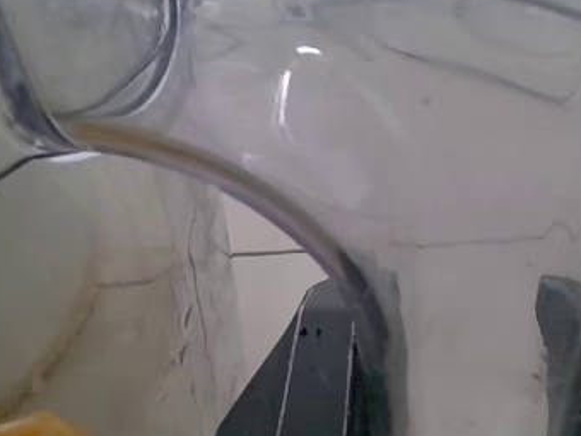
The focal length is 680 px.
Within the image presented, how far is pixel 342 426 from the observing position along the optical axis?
0.062 metres

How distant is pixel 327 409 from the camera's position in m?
0.063

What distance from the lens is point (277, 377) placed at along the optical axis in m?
0.067

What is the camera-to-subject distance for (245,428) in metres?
0.063

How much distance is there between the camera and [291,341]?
0.232ft

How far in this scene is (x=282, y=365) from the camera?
0.068 m
